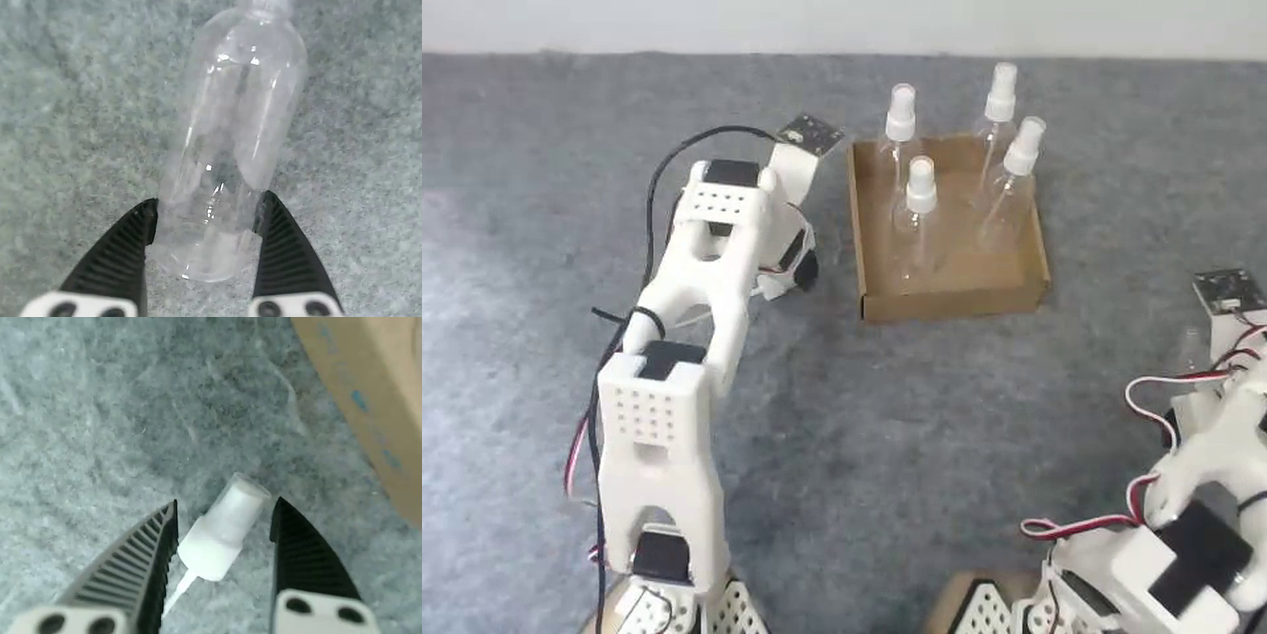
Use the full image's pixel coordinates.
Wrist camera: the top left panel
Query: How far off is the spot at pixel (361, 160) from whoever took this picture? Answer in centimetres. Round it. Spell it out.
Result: fourteen centimetres
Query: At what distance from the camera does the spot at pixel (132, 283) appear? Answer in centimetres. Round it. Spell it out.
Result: eight centimetres
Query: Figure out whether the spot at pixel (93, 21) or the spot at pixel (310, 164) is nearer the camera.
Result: the spot at pixel (93, 21)
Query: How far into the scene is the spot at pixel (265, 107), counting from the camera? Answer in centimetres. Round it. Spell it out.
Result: twelve centimetres
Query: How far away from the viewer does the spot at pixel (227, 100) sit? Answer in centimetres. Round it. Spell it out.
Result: twelve centimetres
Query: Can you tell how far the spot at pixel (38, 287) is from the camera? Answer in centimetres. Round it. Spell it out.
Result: fifteen centimetres
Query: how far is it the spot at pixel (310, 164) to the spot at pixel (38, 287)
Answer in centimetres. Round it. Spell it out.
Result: fifteen centimetres
